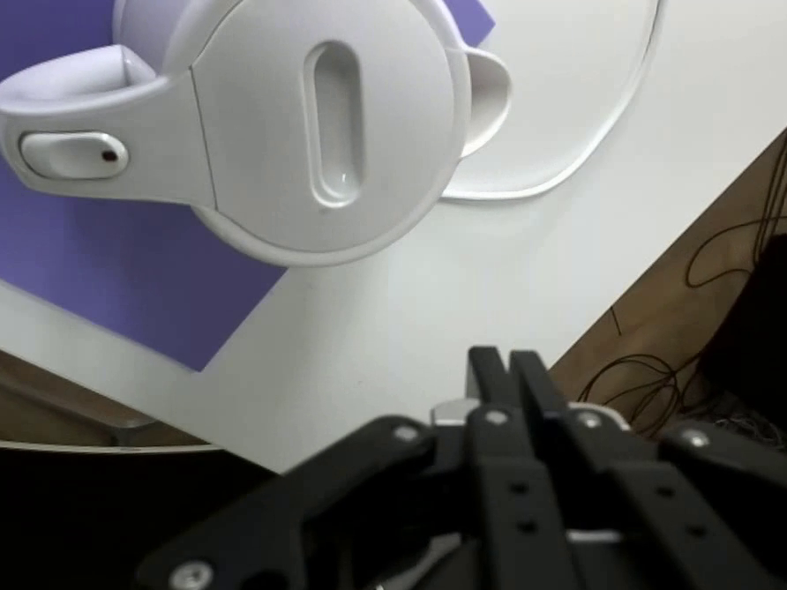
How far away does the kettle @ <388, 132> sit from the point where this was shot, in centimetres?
It's about 24.9 cm away.
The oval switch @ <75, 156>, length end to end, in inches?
It comes to about 1.5 in.
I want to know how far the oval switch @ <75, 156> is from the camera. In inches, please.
About 8.8 in from the camera.
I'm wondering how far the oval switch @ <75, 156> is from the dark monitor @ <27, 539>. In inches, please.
My estimate is 40.0 in.
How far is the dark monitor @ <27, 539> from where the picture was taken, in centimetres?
It's 103.0 cm away.
